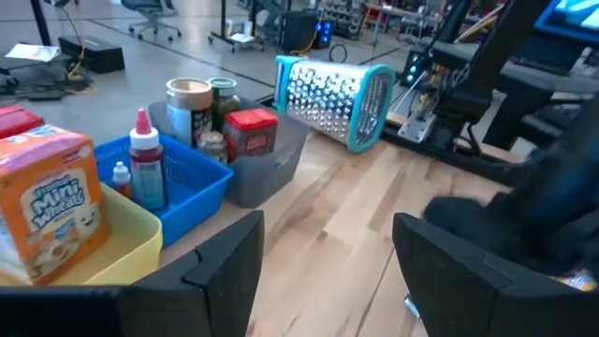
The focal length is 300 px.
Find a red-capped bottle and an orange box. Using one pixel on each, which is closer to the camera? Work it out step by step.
Red-capped bottle: pixel (148, 172), depth ≈ 32.9 cm
Orange box: pixel (52, 223), depth ≈ 24.6 cm
Compare the depths: 24.6 < 32.9
Answer: orange box
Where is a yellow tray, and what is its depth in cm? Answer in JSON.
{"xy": [124, 261], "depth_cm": 22.5}
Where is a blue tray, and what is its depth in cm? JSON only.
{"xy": [198, 178], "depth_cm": 38.1}
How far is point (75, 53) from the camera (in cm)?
266.5
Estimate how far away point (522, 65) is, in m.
0.811
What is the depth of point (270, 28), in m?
3.986
